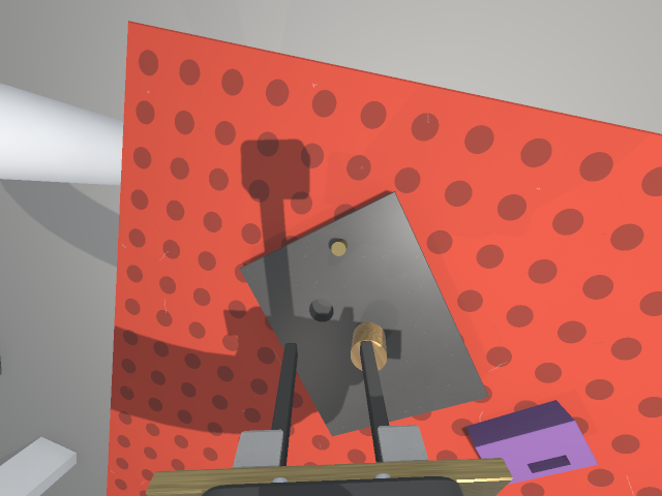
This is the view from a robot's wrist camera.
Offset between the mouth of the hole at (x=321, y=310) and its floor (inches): 0.4
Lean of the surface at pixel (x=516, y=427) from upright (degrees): 0
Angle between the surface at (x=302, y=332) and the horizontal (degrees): 0
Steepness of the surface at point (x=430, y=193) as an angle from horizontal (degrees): 0
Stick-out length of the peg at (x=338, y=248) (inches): 0.5
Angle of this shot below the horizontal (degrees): 75
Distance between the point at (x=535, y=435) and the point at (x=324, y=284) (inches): 7.5
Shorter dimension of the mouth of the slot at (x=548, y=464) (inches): 0.4
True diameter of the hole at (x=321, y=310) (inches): 0.8
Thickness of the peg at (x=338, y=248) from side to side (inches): 0.4
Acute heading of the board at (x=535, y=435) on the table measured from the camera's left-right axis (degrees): 31
